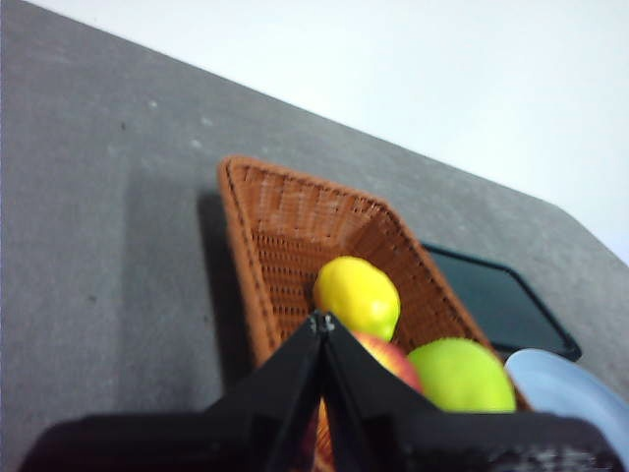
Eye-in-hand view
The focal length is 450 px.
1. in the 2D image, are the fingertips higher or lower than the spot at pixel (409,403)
In the 2D image, the fingertips appear higher than the spot at pixel (409,403).
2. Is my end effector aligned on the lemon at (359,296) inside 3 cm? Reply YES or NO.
NO
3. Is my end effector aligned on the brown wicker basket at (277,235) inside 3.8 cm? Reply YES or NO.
NO
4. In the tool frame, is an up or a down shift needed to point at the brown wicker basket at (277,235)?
The gripper should go down.
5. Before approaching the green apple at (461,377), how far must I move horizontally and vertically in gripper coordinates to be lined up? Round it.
Shift 8 cm right and 10 cm down.
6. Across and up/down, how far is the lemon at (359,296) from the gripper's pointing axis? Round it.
Go 3 cm right and 8 cm down.
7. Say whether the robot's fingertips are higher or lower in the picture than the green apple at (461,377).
The robot's fingertips are higher in the picture.
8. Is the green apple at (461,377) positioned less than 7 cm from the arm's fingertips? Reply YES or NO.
NO
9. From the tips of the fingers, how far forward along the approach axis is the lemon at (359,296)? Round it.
Approx. 17 cm.
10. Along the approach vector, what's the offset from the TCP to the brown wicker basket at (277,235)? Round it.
Roughly 28 cm ahead of the tips.
